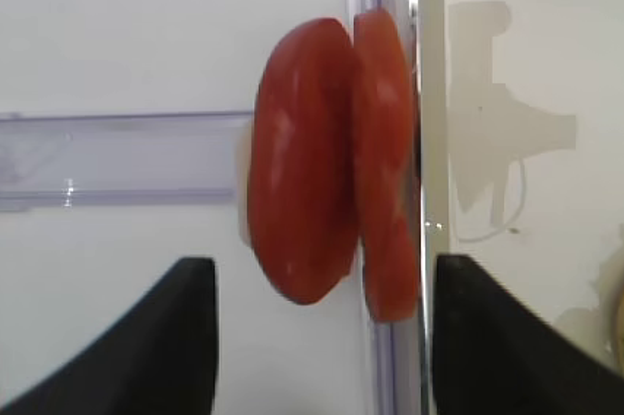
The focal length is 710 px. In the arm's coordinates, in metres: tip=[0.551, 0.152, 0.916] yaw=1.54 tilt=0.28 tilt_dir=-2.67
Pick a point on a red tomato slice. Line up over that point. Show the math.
Red tomato slice: pixel (300, 180)
Going straight down, the gripper lands at: (359, 209)
Error right in the image ≈ -0.016 m
Error up in the image ≈ 0.009 m
Image right, in the arm's axes = (cos(yaw), sin(yaw)) = (cos(1.54), sin(1.54)) = (0.031, 1.000)
Image up, in the arm's axes = (-sin(yaw), cos(yaw)) = (-1.000, 0.031)
Move = error right × image right + error up × image up = -0.016 × (0.031, 1.000) + 0.009 × (-1.000, 0.031) = (-0.009, -0.016) m
New position = tip + move = (0.551, 0.152) + (-0.009, -0.016) = (0.542, 0.136) m
Length of the move = √((-0.009)² + (-0.016)²) = 0.018 m
Lined up already (within 0.02 m)? 0.018 < 0.02, so yes
